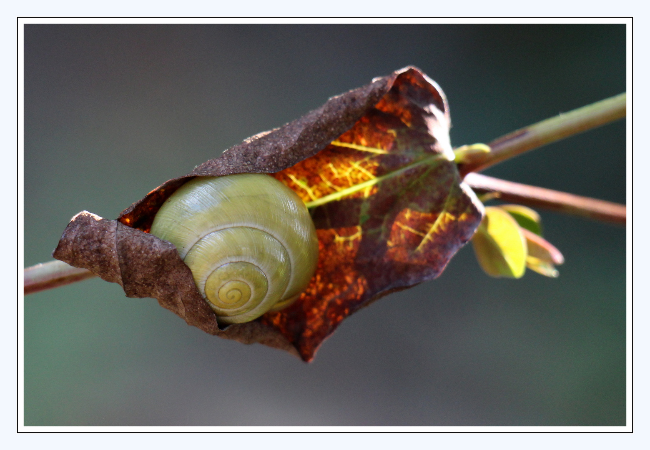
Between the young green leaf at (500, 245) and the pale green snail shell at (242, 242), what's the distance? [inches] around 1.5 in
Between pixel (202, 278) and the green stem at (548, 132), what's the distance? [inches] around 1.8 in
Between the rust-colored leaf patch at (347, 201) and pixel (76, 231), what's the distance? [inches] around 1.3 in
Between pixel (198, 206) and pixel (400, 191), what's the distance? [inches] around 1.1 in
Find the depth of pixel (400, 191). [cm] around 8.3 cm
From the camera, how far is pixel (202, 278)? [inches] around 2.7 in
